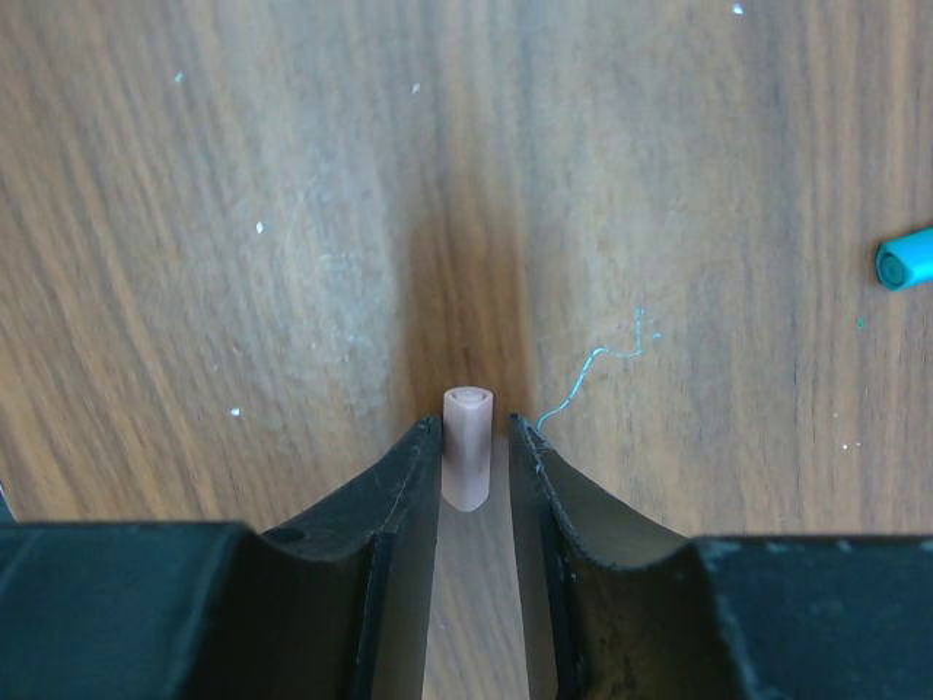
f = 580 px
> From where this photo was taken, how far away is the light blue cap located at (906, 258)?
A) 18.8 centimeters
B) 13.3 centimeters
B
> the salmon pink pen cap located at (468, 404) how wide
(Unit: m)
0.012 meters
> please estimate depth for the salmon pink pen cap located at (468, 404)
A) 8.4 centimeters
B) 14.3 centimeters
B
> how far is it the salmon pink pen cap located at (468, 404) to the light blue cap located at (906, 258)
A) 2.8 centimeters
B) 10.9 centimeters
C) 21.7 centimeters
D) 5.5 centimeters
B
